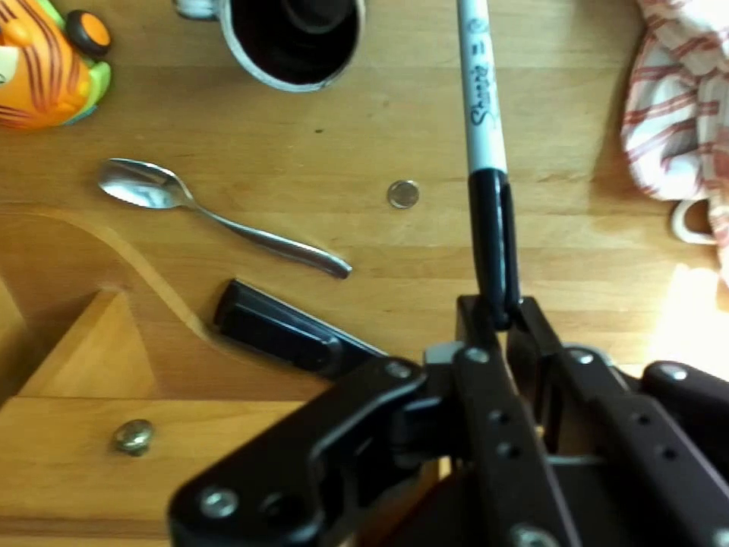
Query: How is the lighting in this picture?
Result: Bright, with a glaring patch at the right
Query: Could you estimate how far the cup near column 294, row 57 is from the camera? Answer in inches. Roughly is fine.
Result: roughly 13 inches
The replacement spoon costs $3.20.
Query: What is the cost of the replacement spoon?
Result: $3.20
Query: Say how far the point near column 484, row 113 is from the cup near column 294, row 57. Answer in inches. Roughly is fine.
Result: roughly 8 inches
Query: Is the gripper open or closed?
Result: The gripper is closed on the pen-like object it is holding.
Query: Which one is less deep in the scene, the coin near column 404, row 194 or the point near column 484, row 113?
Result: the point near column 484, row 113
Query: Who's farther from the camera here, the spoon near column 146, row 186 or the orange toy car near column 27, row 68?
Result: the spoon
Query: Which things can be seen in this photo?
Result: A spoon, a coin, a Sharpie, a mug with a dark inside, an orange toy, a black object, a red and white cloth and a wooden drawer with a knob are in view, along with the gripper.
